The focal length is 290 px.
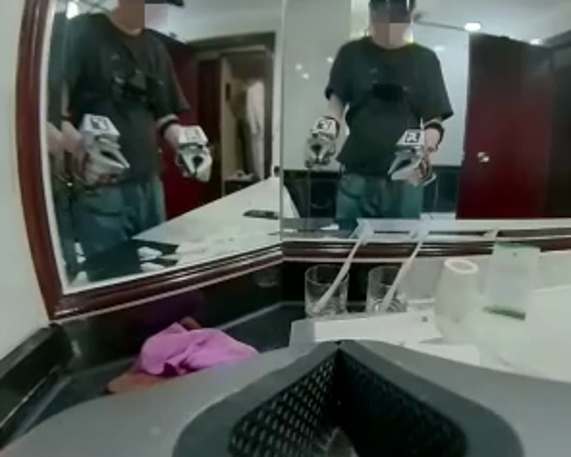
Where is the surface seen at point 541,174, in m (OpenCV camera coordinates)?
(1.904, -0.365, 1.655)

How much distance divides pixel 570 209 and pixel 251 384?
280.9 cm

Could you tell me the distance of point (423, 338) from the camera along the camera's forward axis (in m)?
0.38

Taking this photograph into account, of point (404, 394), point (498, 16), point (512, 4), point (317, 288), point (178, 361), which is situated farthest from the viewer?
point (498, 16)

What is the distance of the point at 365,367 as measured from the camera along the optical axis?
3.38 inches

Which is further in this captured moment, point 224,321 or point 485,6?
point 485,6

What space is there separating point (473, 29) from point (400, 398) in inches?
95.47

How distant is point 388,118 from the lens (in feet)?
3.50

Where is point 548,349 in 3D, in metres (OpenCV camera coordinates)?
(0.435, 0.225, 0.364)

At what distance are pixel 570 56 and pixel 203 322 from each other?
2.69 meters

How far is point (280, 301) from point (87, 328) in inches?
13.30

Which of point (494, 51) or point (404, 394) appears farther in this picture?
point (494, 51)

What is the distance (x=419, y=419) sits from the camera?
0.200 feet

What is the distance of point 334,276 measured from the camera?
0.53m

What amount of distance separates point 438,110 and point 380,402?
121.6 centimetres

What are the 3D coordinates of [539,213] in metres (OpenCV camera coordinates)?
(1.951, -0.071, 1.750)

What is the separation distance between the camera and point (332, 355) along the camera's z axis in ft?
0.33

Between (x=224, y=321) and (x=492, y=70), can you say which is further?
(x=492, y=70)

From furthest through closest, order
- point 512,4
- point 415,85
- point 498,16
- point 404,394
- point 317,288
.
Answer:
point 498,16 > point 512,4 > point 415,85 > point 317,288 > point 404,394

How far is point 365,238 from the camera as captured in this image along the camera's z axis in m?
0.51

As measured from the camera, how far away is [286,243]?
548mm

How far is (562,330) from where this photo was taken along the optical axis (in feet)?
1.29

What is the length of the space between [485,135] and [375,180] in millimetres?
1177
